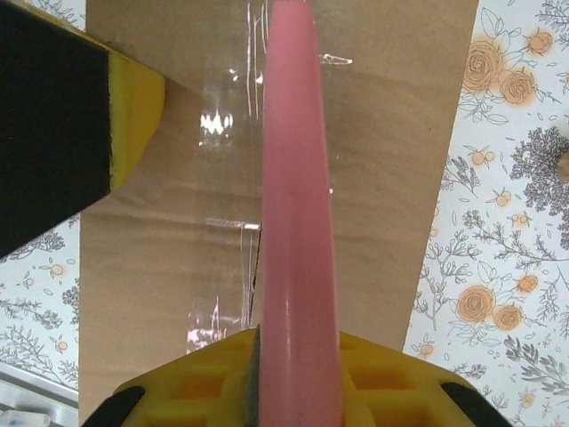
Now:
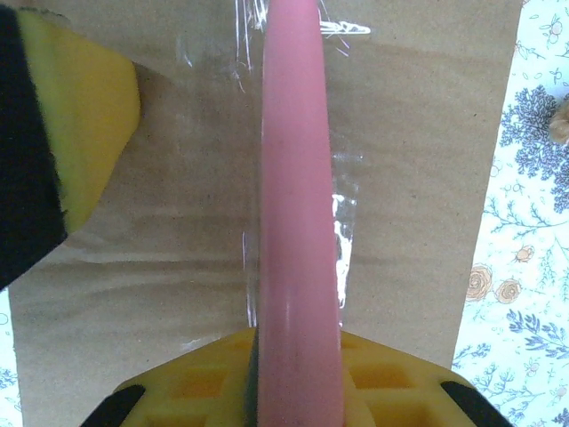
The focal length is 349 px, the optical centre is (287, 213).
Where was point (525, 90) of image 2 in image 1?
[539, 129]
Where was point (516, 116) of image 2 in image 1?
[527, 153]
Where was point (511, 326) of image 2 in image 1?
[508, 352]
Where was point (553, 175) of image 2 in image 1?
[561, 212]
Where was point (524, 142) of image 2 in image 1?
[534, 177]
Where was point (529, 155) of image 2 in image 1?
[538, 190]
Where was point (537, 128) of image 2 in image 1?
[548, 166]
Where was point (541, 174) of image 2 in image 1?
[550, 210]
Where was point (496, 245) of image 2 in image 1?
[499, 270]
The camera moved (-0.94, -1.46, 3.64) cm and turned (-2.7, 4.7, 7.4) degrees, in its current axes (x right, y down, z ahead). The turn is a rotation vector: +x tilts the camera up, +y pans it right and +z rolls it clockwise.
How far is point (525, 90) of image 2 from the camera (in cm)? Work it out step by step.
In image 1: (539, 129)
Lens distortion: small
Without the rotation = (539, 129) rotated by (2.7, -4.7, -7.4) degrees = (488, 87)
Parallax in x = 488 - 525 = -37 px
Pixels from centre = 488 - 287 = 201 px
Depth = (focal length · move right - pixels from centre · move ahead) / parallax = (349 · (-0.94) - 201 · 3.64) / (-37) = (-328.06 - 731.64) / (-37) = -1059.7 / (-37) = 28.6 cm
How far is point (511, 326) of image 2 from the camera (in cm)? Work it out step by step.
In image 1: (508, 352)
Lens distortion: small
Without the rotation = (508, 352) rotated by (2.7, -4.7, -7.4) degrees = (481, 301)
Parallax in x = 481 - 511 = -30 px
Pixels from centre = 481 - 287 = 194 px
Depth = (focal length · move right - pixels from centre · move ahead) / parallax = (349 · (-0.94) - 194 · 3.64) / (-30) = (-328.06 - 706.16) / (-30) = -1034.22 / (-30) = 34.5 cm
